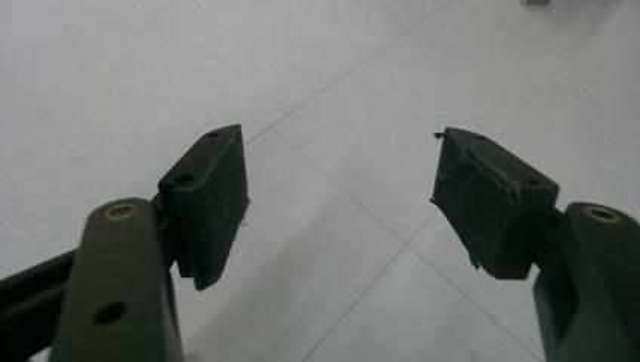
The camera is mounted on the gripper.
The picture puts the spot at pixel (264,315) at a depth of 13.1 centimetres.
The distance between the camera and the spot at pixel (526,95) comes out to 19.8 centimetres.
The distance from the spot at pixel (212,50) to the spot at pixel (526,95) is 19.7 centimetres.
